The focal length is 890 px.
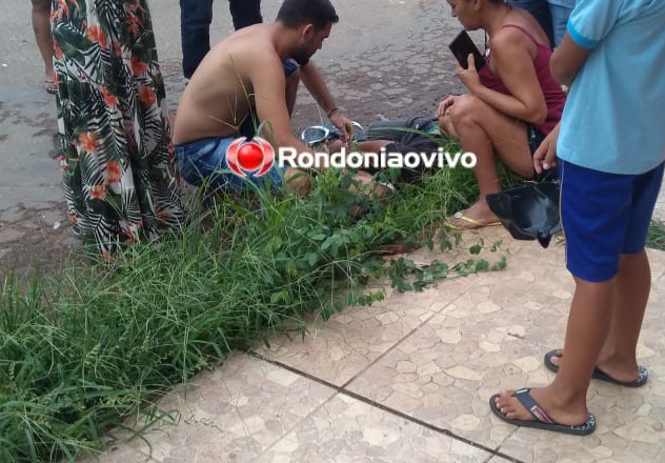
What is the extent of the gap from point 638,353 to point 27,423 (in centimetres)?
181

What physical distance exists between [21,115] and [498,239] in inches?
119

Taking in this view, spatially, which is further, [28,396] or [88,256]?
[88,256]

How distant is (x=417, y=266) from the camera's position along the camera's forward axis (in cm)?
337

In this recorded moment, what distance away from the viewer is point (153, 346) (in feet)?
8.89

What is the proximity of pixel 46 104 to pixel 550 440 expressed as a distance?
3.94 metres

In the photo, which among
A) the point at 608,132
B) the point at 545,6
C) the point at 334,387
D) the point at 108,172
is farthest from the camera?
the point at 545,6

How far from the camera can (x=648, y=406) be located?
2561 mm

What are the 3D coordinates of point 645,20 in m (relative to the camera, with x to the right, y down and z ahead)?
(0.72, -0.49, 2.06)

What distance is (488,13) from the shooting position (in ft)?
11.5

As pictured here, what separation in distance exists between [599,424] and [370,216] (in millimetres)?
1311

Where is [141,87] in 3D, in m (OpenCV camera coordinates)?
(-0.73, -0.55, 3.42)

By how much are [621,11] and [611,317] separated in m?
0.89

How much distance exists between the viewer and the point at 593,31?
6.80 ft

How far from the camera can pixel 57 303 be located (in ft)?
9.29

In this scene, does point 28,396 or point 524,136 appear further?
point 524,136

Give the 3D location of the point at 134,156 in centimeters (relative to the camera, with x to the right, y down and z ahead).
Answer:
(-76, -29, 344)

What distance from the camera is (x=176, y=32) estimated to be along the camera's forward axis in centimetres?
690

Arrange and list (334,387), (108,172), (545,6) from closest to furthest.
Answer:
(334,387)
(108,172)
(545,6)

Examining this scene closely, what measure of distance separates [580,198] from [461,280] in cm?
108

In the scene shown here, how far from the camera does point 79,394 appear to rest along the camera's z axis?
253 cm

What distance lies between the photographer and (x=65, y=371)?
2.61 m

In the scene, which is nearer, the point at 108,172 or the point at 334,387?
the point at 334,387
